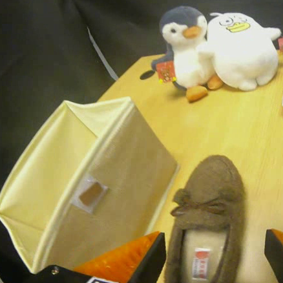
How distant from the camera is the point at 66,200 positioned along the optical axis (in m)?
0.20

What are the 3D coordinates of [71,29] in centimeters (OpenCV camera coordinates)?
(-40.1, -60.7, 86.7)

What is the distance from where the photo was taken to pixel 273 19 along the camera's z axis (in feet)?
1.24

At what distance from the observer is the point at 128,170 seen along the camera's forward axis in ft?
0.86

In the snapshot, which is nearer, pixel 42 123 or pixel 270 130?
pixel 270 130

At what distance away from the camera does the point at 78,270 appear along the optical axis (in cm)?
9.0

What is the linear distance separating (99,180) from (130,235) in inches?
4.41

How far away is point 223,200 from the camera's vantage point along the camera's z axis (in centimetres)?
20.8

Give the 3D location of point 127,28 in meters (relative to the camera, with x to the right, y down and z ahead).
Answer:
(-0.100, -0.524, 0.769)

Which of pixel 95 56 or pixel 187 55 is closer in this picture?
pixel 187 55

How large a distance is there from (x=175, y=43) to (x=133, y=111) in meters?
0.24

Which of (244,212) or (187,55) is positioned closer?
(244,212)

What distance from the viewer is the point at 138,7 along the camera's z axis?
638mm

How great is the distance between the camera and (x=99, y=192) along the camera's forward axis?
0.23 m

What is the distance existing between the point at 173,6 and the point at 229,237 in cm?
71.1

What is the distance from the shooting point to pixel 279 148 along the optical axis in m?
0.28

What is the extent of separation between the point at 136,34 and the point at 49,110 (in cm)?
54.7
